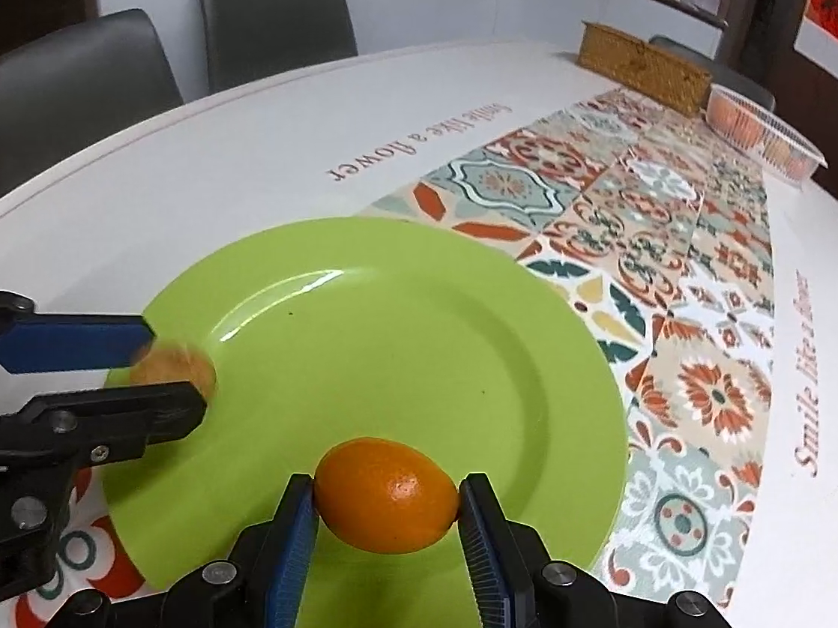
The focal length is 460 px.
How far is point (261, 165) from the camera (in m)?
0.327
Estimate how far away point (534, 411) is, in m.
0.190
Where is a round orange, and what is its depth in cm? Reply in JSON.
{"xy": [383, 496], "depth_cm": 10.7}
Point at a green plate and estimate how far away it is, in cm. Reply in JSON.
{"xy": [337, 330], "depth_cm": 21.5}
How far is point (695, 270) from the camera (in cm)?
29.1
